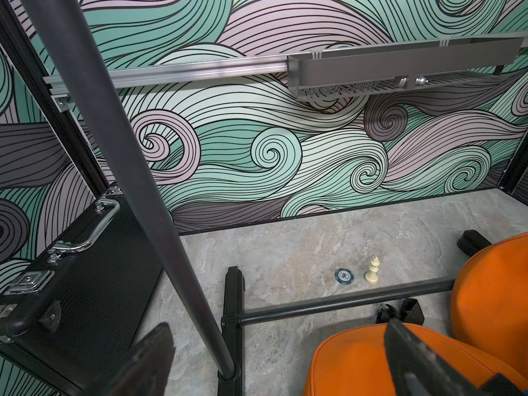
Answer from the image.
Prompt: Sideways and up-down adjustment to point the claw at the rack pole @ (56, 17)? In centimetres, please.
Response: Left by 10.2 centimetres, up by 11.3 centimetres

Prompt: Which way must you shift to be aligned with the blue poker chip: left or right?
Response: Right

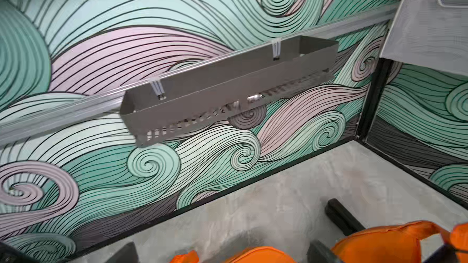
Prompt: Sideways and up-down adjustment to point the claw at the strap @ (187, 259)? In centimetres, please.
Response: Left by 8.8 centimetres, down by 35.7 centimetres

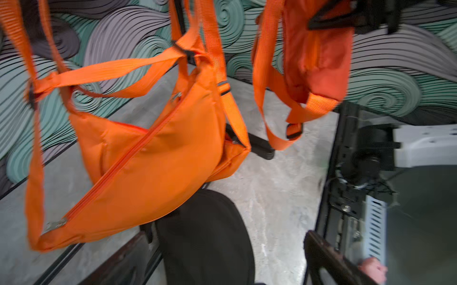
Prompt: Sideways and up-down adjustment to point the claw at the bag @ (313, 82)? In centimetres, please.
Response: Right by 13.4 centimetres, up by 5.8 centimetres

